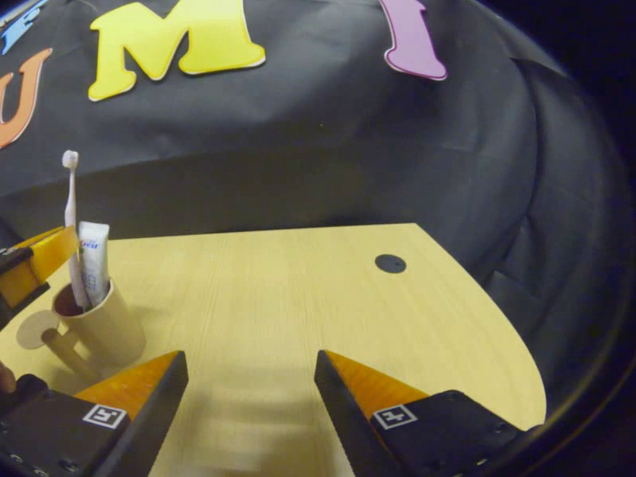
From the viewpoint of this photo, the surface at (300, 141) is 0.42 meters away.
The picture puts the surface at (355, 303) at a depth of 0.32 meters.
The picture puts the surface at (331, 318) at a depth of 0.29 meters.
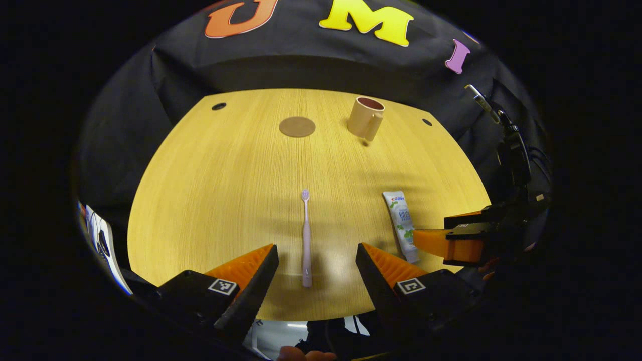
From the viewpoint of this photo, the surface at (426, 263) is 0.19 meters away.
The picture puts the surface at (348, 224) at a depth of 0.23 meters.
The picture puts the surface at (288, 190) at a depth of 0.25 meters.
